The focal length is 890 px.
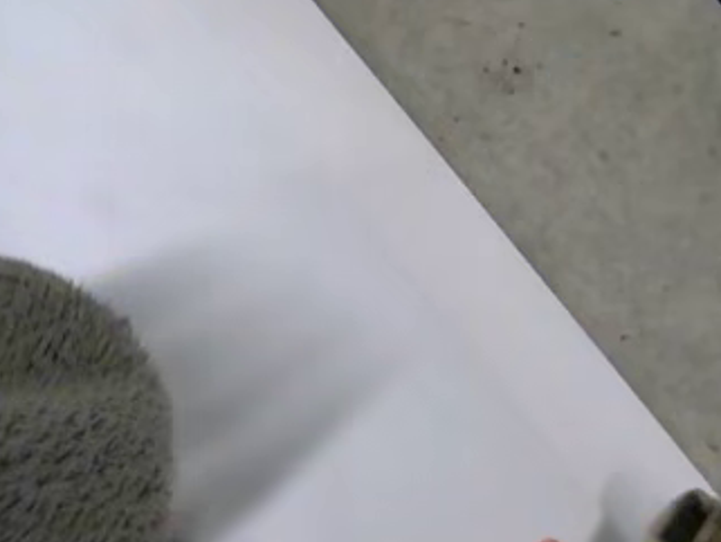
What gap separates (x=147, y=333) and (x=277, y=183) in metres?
0.15

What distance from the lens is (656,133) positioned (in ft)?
1.87

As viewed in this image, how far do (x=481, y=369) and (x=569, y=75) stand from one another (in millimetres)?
233

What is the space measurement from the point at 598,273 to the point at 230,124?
0.30 metres

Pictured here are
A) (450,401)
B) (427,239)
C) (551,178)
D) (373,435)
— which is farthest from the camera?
(551,178)

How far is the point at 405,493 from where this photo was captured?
335 mm

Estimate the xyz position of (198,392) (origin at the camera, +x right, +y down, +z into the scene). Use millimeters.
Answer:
(-53, 40, 288)

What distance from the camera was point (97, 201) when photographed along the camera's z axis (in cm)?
31.1

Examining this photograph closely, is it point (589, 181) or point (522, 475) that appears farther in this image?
point (589, 181)

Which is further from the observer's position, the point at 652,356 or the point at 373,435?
the point at 652,356

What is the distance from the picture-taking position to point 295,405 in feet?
1.05

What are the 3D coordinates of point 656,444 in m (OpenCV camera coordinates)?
(0.195, 0.114, 0.584)

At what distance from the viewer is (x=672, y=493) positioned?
0.55 meters

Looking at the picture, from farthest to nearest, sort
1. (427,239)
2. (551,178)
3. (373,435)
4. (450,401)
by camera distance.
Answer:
(551,178)
(427,239)
(450,401)
(373,435)

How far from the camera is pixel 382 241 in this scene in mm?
462

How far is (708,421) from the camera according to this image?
60.1cm

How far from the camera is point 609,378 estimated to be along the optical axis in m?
0.60

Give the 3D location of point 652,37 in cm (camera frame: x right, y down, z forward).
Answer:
(18.3, -14.6, 55.8)

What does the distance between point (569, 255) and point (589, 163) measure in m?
0.07

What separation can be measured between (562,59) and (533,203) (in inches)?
3.84

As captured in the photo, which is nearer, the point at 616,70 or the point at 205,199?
the point at 205,199

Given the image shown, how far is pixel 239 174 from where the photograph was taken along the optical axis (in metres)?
0.40

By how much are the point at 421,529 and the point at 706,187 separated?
34.4cm
